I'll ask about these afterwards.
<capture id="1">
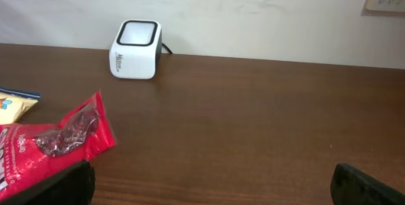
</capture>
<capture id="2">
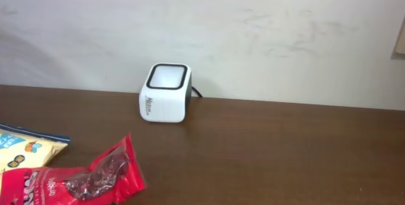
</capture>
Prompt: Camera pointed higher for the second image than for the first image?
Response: yes

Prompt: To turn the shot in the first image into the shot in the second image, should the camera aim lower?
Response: no

